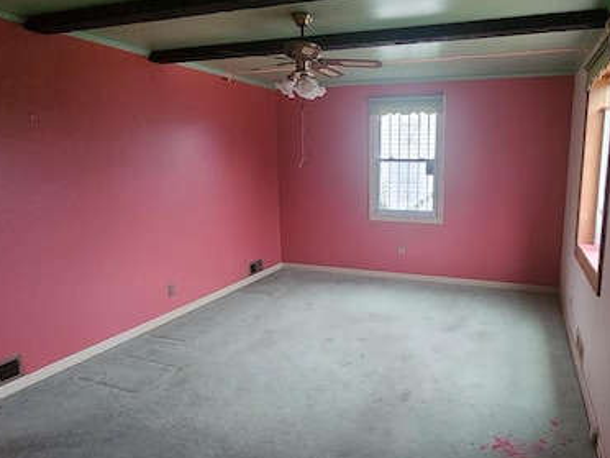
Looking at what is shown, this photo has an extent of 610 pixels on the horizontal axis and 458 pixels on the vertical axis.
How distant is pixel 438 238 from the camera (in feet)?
15.2

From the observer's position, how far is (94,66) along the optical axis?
3298 millimetres

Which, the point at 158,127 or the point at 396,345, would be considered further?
the point at 158,127

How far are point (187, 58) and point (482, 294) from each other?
3.44 metres

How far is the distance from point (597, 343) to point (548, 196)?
7.77 feet

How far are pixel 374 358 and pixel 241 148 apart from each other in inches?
108

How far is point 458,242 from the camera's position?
4523 mm

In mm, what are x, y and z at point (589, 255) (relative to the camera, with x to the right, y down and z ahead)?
(1930, 180, 2628)

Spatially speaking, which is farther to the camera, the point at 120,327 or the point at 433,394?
the point at 120,327

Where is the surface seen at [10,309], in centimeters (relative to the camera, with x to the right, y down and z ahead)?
(-173, 49, 299)

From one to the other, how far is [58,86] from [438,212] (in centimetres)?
345

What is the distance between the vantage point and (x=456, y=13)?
246 cm

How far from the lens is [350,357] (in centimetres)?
306

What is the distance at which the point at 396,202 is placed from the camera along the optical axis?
16.0ft

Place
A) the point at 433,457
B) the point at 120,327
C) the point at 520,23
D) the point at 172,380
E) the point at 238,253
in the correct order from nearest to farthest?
the point at 433,457
the point at 520,23
the point at 172,380
the point at 120,327
the point at 238,253

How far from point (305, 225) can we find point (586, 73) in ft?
11.2

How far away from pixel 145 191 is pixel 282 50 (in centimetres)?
161

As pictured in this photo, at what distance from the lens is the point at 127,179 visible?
11.8ft

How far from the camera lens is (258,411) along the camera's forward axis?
2.51m

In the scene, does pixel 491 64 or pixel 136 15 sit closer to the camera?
pixel 136 15

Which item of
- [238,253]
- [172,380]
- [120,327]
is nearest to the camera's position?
[172,380]

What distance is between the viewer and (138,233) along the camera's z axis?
3.76m

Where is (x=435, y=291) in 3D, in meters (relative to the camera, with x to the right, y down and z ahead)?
(1.40, 0.66, 4.41)
